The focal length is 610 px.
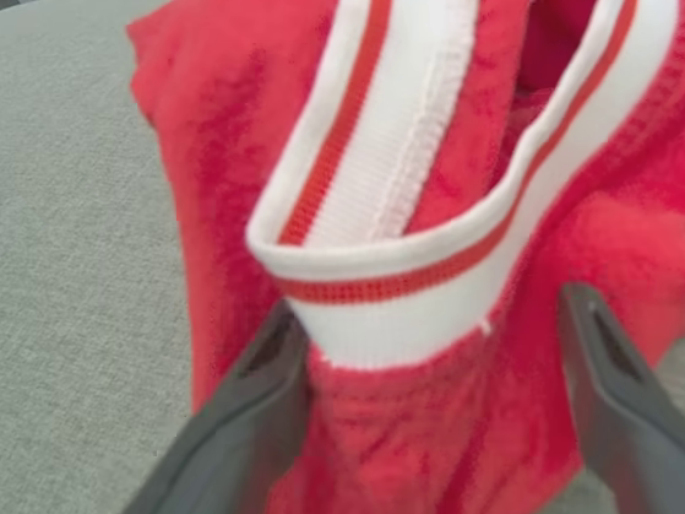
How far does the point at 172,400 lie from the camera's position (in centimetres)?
18.2

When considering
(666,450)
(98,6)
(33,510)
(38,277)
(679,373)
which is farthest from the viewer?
(98,6)

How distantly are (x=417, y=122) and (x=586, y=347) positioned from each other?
42 millimetres

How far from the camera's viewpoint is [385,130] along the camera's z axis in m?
0.088

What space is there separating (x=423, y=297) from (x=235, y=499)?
3.4 centimetres

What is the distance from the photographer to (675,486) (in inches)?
2.48

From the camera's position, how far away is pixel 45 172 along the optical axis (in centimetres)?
29.7

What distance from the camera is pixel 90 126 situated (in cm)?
31.6

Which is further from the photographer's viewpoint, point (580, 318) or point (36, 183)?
point (36, 183)

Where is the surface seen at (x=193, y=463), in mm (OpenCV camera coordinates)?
(-17, 25, 75)

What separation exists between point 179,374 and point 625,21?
15.1cm

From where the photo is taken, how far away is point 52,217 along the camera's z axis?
26.8 centimetres

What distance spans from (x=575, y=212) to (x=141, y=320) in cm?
14.9

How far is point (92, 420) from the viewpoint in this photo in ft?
0.619

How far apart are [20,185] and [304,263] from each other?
0.259 metres

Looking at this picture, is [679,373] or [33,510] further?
[33,510]

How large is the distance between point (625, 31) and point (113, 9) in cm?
44.5

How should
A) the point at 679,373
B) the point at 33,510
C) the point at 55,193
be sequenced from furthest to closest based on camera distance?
the point at 55,193 → the point at 33,510 → the point at 679,373

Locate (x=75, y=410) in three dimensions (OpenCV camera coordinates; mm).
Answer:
(-79, 46, 194)

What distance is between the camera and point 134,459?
0.174 m

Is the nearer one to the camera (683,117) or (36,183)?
(683,117)

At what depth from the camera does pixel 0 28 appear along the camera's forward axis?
0.537 metres

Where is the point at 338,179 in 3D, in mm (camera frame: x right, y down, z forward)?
(0, -11, 86)
